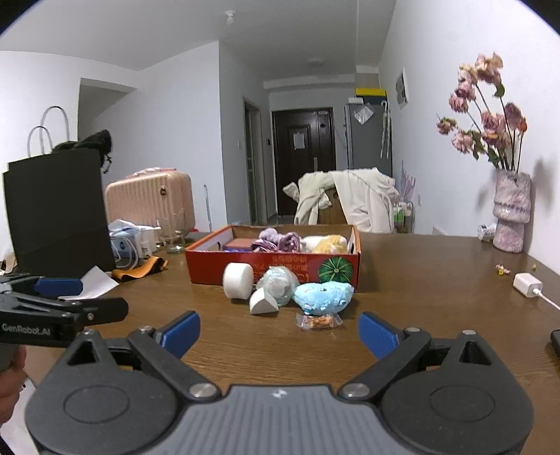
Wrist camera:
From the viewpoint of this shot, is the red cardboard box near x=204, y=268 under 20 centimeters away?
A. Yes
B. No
B
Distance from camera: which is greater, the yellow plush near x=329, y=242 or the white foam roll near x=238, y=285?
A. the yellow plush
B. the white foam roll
A
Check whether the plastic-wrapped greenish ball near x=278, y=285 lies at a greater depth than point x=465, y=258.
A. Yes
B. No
B
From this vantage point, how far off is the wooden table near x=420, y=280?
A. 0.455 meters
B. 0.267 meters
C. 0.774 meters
A
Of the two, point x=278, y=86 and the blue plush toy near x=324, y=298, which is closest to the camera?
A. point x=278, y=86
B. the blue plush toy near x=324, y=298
B
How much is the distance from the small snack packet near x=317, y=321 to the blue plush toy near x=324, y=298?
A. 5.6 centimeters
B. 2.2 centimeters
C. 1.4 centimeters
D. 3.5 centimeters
D
